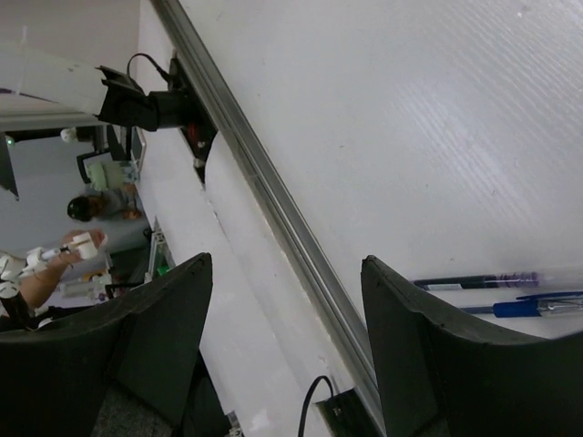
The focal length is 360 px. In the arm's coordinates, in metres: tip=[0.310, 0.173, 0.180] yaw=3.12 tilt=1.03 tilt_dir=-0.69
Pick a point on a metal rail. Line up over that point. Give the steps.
Metal rail: pixel (347, 328)
Going straight down, the gripper lands at: (484, 199)
Error right in the image ≈ -0.131 m
Error up in the image ≈ -0.181 m
Image right, in the arm's axes = (cos(yaw), sin(yaw)) = (cos(3.12), sin(3.12)) = (-1.000, 0.022)
Image up, in the arm's axes = (-sin(yaw), cos(yaw)) = (-0.022, -1.000)
Move = error right * image right + error up * image up = -0.131 * (-1.000, 0.022) + (-0.181) * (-0.022, -1.000) = (0.135, 0.178) m
Goal = tip + move = (0.310, 0.173) + (0.135, 0.178) = (0.445, 0.351) m
Distance to move = sqrt(0.135^2 + 0.178^2) = 0.223 m
Lined up to begin with (within 0.02 m)? 0.223 >= 0.02, so no
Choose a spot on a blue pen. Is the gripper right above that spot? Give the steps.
Blue pen: pixel (566, 302)
Going straight down, the gripper lands at: (484, 199)
Error right in the image ≈ 0.059 m
Error up in the image ≈ -0.051 m
Image right, in the arm's axes = (cos(yaw), sin(yaw)) = (cos(3.12), sin(3.12)) = (-1.000, 0.022)
Image up, in the arm's axes = (-sin(yaw), cos(yaw)) = (-0.022, -1.000)
Move = error right * image right + error up * image up = 0.059 * (-1.000, 0.022) + (-0.051) * (-0.022, -1.000) = (-0.058, 0.052) m
Goal = tip + move = (0.310, 0.173) + (-0.058, 0.052) = (0.252, 0.225) m
Distance to move = sqrt((-0.058)^2 + 0.052^2) = 0.078 m
Lined up (within 0.02 m)? 0.078 >= 0.02, so no
